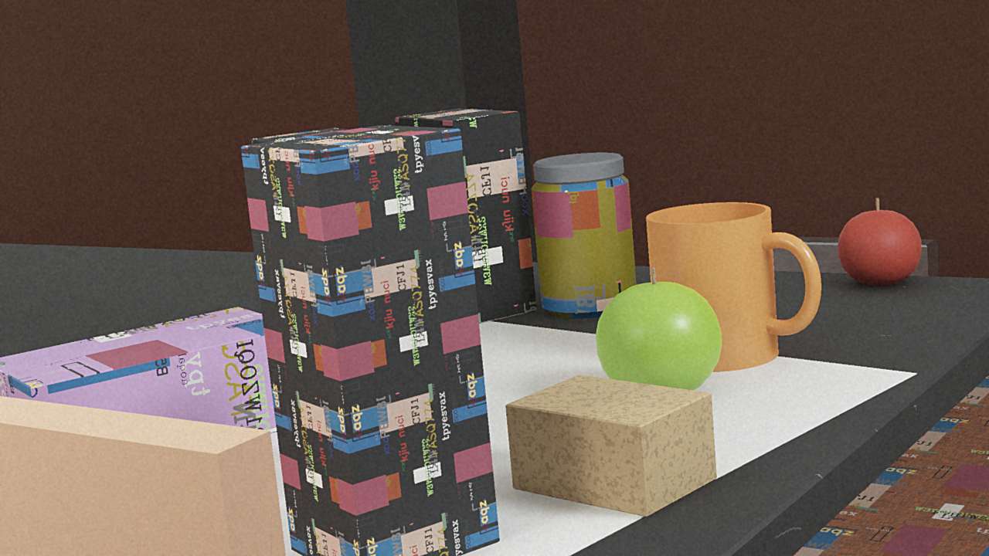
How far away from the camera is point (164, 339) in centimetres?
90.1

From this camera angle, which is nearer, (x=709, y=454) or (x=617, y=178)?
(x=709, y=454)

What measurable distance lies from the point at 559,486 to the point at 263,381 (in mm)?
236

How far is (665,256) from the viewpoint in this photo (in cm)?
94.4

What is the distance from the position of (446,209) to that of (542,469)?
0.534ft

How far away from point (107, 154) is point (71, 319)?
4.047 m

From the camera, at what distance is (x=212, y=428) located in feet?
1.302

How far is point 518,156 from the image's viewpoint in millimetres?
1139

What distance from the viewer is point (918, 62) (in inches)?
138.40

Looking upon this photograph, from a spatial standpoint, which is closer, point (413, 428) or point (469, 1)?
point (413, 428)

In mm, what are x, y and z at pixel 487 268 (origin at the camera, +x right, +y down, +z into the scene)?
(-5, -7, 1137)

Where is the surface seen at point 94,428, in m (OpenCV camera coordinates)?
(-0.111, 0.042, 0.408)

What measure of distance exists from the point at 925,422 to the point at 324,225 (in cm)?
42.9

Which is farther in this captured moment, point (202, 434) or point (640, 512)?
point (640, 512)

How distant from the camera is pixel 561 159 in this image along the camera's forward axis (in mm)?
1139

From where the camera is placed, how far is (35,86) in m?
5.339

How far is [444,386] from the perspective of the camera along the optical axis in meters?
0.661
